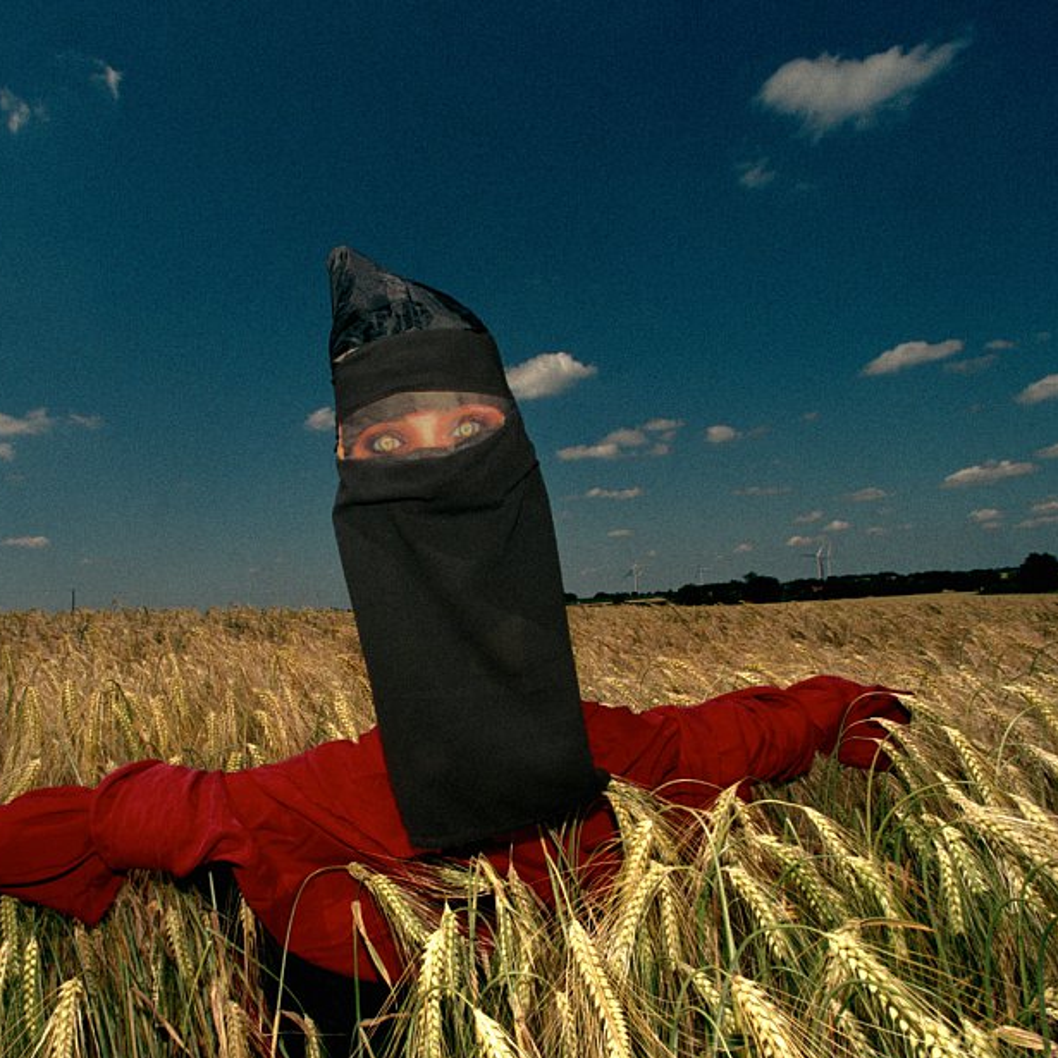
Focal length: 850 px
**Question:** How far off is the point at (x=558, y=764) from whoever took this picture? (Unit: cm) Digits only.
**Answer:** 118.2

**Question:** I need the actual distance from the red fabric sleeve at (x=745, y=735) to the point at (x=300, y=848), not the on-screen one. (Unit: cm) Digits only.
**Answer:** 75.4

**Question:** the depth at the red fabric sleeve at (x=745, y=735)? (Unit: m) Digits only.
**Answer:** 1.421

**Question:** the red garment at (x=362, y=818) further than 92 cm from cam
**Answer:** yes

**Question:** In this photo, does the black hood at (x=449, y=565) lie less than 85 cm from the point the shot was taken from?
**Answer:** no

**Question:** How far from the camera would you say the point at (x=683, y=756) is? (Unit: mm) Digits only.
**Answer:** 1409

